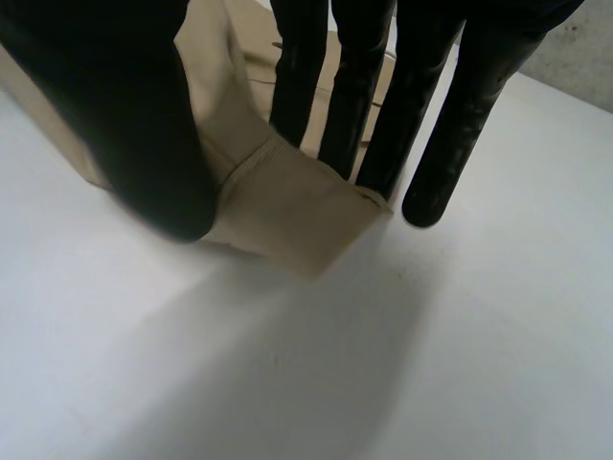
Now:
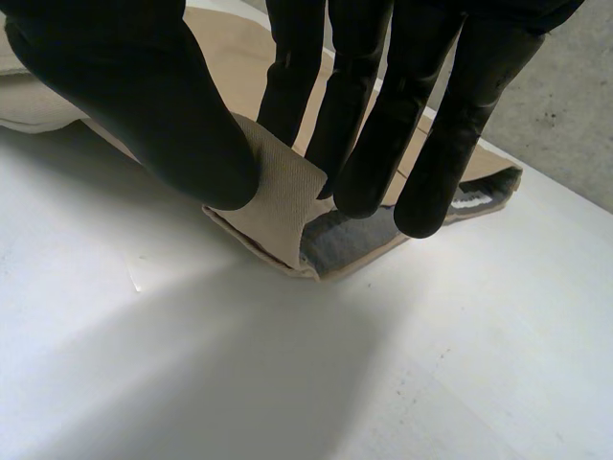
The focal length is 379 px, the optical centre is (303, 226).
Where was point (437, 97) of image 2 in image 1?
hidden
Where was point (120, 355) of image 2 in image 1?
[176, 254]
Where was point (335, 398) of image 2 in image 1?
[347, 280]
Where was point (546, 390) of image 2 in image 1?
[536, 273]
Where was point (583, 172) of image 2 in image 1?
[609, 86]
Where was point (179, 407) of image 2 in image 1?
[225, 286]
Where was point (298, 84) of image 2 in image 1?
moved
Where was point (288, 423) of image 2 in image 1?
[309, 296]
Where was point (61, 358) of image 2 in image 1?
[135, 258]
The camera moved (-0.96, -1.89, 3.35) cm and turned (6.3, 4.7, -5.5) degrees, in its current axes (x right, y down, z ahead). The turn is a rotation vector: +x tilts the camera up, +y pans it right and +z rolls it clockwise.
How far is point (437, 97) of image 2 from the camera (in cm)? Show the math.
Match in image 1: hidden, so can't triangulate
Depth: about 63.9 cm
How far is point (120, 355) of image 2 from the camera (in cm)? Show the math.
Match in image 1: (176, 254)
Lens distortion: small
Without the rotation = (176, 254) rotated by (-6.3, -4.7, 5.5) degrees = (134, 283)
Shift in y = 283 - 355 = -72 px
Pixels from centre = 283 - 226 = 57 px
Depth = (focal length * move down - pixels from centre * move ahead) / shift = (379 * (-1.89) - 57 * 3.35) / (-72) = (-716.31 - 190.95) / (-72) = -907.26 / (-72) = 12.6 cm
